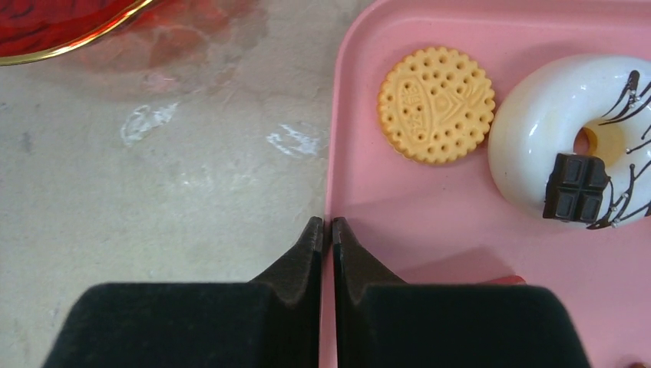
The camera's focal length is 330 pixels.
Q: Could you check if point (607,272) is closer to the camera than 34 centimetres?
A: yep
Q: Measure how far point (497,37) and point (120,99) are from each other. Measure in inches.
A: roughly 6.9 inches
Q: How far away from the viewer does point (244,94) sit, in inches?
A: roughly 6.1 inches
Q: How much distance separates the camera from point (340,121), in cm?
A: roughly 14.6 centimetres
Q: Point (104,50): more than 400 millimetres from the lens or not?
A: nope
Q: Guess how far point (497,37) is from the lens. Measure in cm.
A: roughly 14.1 centimetres
